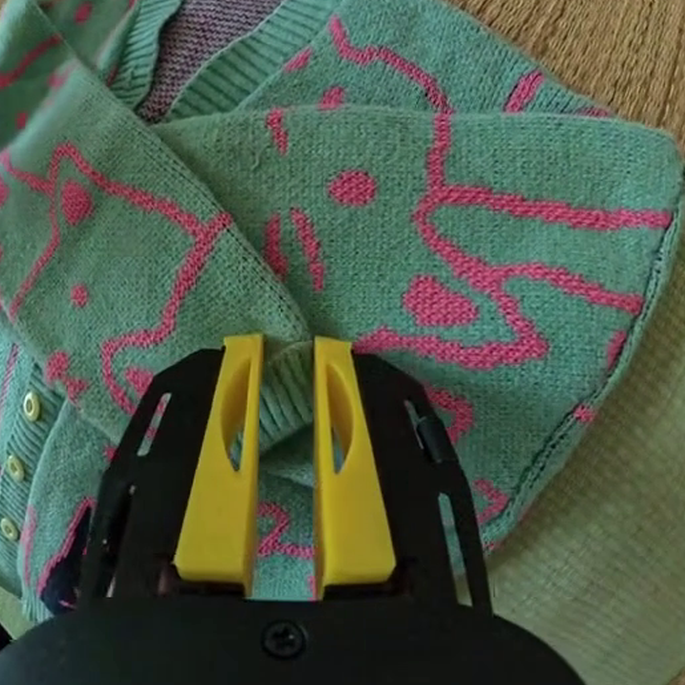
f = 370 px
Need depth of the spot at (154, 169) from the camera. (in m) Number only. 0.169
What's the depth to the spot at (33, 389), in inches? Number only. 8.3
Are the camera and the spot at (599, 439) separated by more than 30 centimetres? nope
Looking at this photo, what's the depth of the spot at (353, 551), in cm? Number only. 6.3
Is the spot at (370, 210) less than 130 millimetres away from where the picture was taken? nope
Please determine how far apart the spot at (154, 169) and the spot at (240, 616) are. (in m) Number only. 0.200
